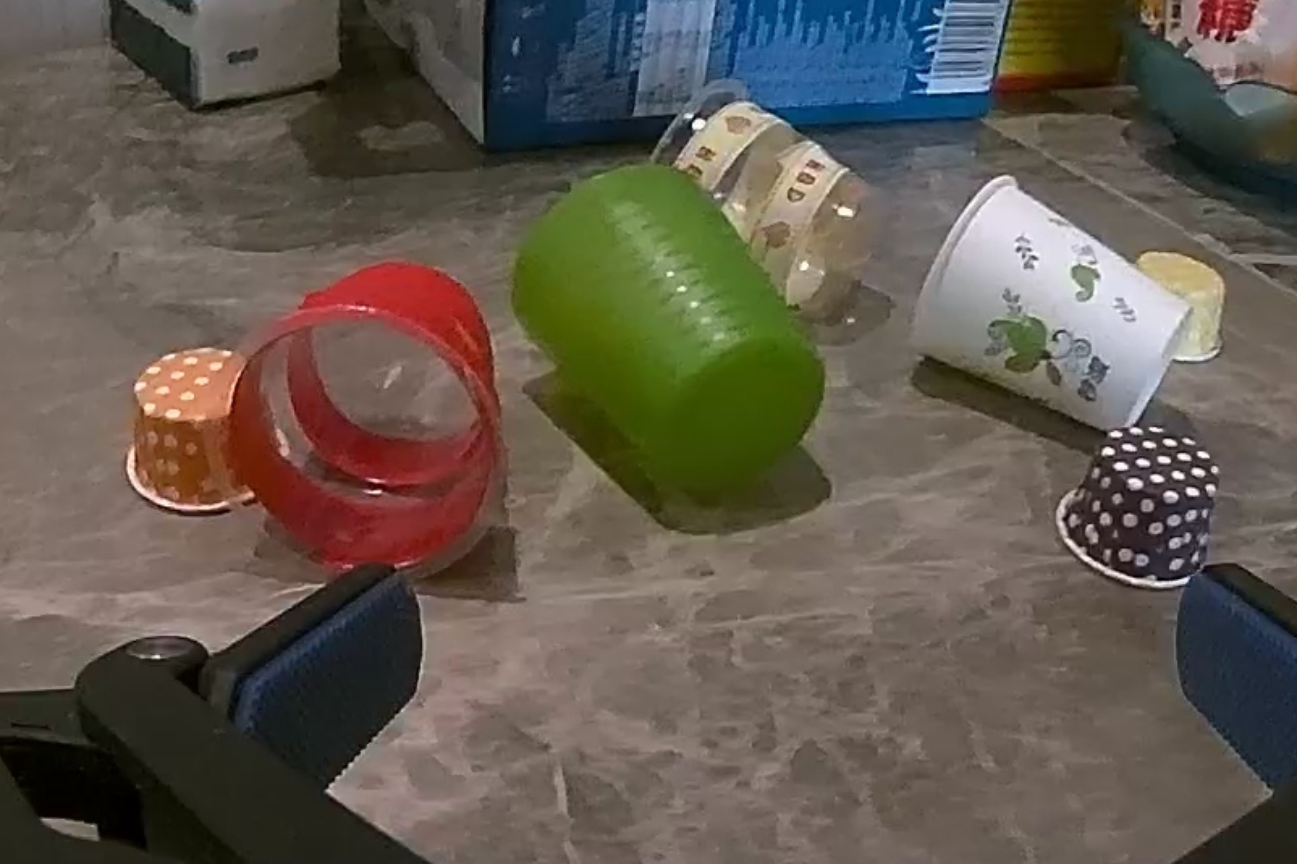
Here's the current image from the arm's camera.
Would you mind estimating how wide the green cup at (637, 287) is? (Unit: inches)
2.4 inches
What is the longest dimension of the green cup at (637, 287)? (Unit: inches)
3.9 inches
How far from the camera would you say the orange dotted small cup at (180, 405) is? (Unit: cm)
29.1 centimetres
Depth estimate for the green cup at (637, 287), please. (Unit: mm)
329 millimetres
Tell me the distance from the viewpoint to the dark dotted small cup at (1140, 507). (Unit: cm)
32.5 centimetres
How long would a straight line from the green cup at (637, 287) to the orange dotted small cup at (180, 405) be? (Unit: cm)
13.0 centimetres
